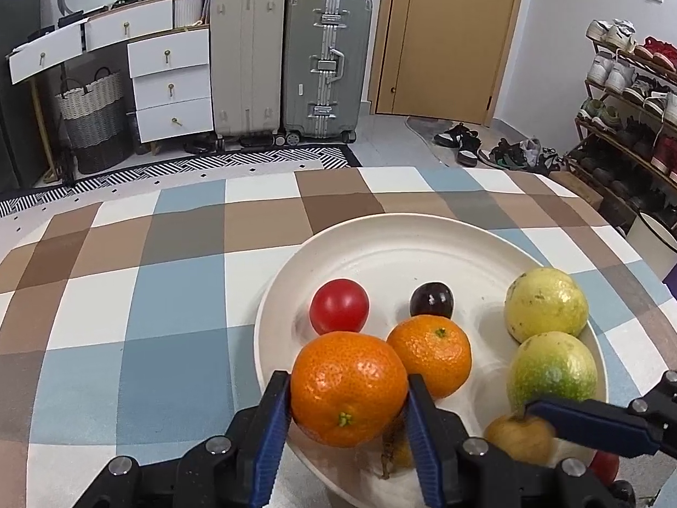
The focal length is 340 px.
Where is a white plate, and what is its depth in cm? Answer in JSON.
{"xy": [401, 247], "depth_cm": 22.9}
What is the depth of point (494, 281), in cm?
22.2
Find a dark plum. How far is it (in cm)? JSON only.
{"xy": [431, 300], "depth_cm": 17.7}
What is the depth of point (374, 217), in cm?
22.2
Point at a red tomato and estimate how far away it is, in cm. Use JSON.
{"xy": [339, 306], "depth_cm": 16.1}
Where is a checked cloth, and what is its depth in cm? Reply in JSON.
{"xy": [83, 335], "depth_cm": 16.5}
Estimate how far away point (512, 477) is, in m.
0.066
